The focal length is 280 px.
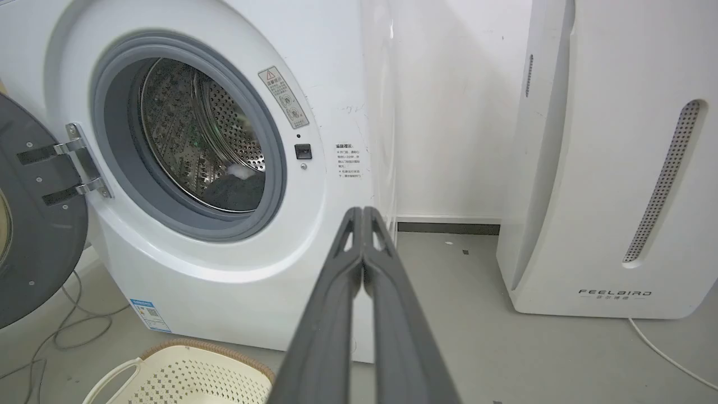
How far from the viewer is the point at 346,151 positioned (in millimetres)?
356

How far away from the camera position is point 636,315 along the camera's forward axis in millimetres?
595

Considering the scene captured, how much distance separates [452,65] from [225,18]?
1.964ft

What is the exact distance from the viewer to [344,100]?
327mm

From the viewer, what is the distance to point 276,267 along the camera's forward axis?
492 mm

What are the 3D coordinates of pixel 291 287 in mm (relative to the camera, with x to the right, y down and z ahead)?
(-119, 160, 499)

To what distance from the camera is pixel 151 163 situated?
1.779 feet

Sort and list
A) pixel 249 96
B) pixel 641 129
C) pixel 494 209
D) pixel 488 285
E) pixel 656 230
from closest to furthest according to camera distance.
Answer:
pixel 249 96
pixel 641 129
pixel 656 230
pixel 488 285
pixel 494 209

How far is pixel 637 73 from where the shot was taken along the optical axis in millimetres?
374

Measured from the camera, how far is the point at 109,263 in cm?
58.2

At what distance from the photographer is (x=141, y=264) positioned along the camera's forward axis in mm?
557

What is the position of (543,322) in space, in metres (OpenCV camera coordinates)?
(0.444, 0.295, 0.644)

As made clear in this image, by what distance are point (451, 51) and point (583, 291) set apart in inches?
25.75

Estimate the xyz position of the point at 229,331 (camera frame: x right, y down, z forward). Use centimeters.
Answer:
(-28.9, 29.8, 61.5)

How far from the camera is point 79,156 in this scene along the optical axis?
0.47 m

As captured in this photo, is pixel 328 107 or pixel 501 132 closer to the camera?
pixel 328 107

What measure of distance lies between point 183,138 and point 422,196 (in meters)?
0.71

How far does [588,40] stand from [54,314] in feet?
4.82

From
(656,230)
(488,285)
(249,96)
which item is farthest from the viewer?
(488,285)

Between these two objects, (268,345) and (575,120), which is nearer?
(575,120)

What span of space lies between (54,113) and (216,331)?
0.52 meters

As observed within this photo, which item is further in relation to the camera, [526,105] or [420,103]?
[420,103]

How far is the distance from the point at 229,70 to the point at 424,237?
32.63 inches
